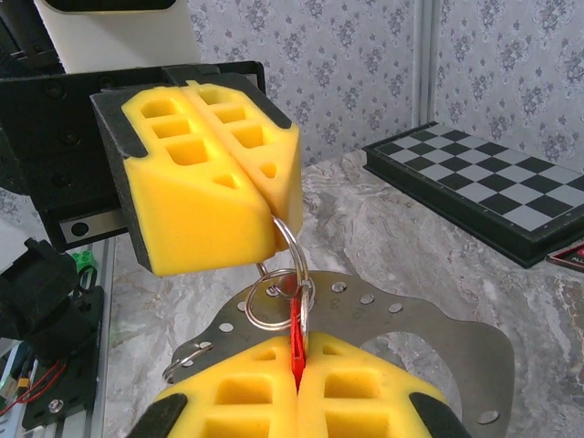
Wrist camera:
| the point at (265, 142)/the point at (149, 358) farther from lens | point at (149, 358) |
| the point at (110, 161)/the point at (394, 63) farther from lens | point at (394, 63) |
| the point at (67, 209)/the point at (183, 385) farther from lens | point at (67, 209) |
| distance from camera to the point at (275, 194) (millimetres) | 85 |
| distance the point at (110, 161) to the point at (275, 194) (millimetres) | 54 |
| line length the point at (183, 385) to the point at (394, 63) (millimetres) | 837 |
